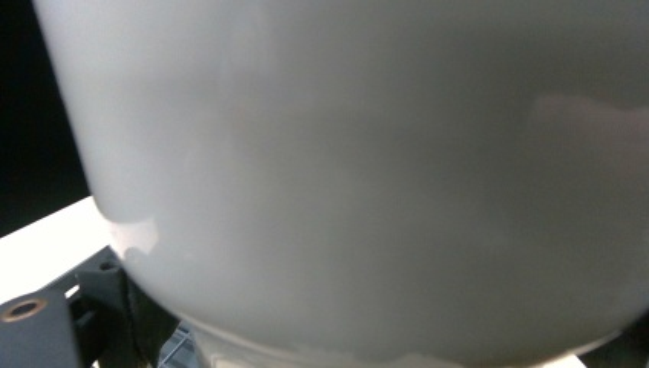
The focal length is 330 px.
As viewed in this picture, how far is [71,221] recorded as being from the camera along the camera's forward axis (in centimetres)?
40.4

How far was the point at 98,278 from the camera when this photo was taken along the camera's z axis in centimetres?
7.2
